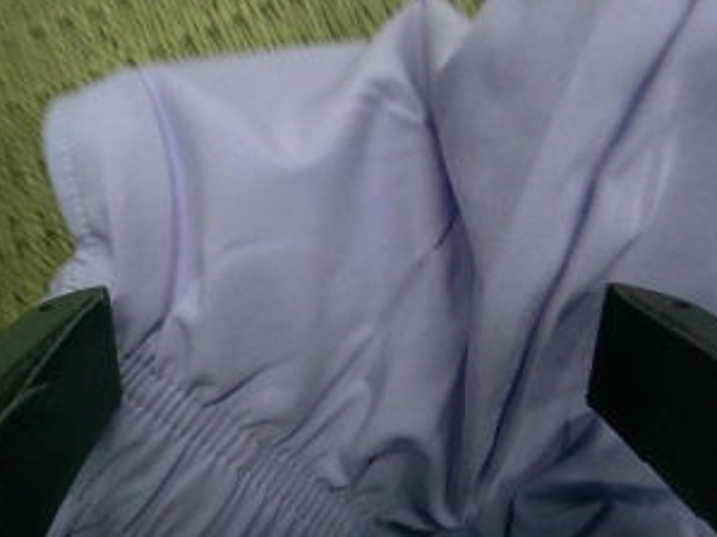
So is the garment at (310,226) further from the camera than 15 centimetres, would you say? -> no
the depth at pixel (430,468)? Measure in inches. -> 4.5 inches
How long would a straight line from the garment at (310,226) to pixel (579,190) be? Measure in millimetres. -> 54 millimetres
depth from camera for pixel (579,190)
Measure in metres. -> 0.104 metres
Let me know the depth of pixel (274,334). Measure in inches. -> 4.5 inches
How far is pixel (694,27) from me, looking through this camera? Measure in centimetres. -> 9.9 centimetres
